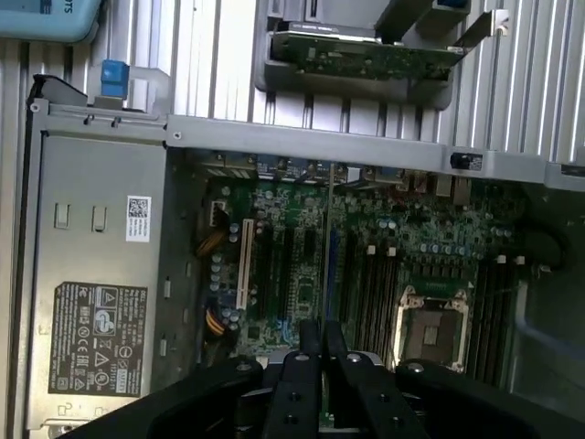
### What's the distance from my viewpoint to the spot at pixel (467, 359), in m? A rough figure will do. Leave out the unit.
0.38

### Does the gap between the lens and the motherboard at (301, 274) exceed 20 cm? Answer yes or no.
Yes.

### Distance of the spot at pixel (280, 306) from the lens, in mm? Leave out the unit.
355

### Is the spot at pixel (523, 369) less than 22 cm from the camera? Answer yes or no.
No.

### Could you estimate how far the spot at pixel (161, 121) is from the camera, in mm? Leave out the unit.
198

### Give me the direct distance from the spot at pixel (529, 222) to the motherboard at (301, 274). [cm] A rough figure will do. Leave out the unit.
24

